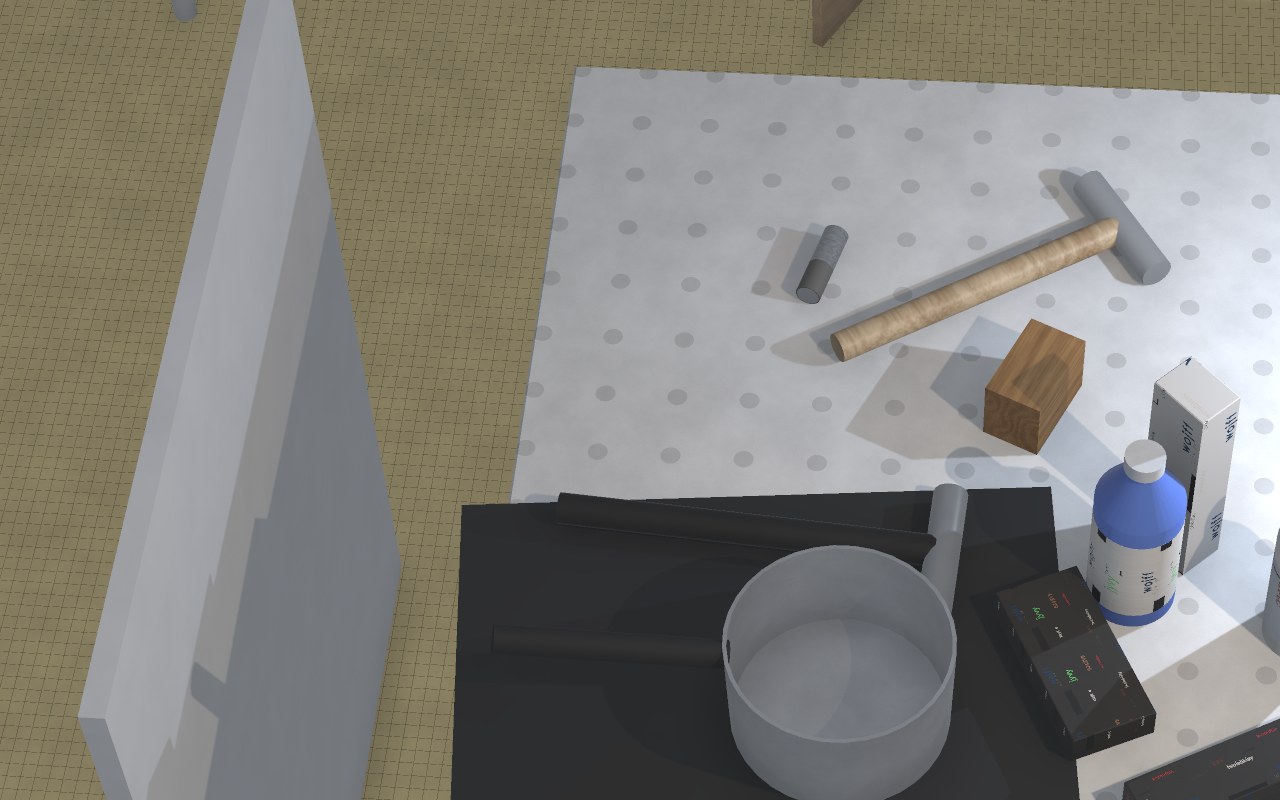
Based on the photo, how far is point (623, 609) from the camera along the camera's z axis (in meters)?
2.576

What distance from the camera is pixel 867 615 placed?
8.350 feet

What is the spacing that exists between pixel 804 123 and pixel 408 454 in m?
0.957

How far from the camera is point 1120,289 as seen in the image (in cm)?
274.0

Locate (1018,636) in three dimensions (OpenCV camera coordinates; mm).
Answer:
(282, 176, 2509)

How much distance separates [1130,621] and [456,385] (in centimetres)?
134.5

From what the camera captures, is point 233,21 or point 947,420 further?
point 233,21

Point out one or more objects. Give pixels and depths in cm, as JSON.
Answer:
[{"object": "block", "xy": [1033, 386], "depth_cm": 261.3}, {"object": "battery", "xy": [822, 264], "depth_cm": 274.5}]

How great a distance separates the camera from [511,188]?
3.910m

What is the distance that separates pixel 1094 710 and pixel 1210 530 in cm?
18.2

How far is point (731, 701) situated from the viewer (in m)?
2.450

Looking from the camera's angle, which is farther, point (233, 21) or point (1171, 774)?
point (233, 21)

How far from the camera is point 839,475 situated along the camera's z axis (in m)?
2.642

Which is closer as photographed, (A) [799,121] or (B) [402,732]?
(A) [799,121]

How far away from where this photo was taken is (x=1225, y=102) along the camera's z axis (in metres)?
2.855

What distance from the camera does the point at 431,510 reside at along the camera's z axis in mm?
3639

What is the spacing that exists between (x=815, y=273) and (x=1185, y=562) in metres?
0.399

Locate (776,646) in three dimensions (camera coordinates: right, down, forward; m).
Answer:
(0.103, 0.186, 2.543)
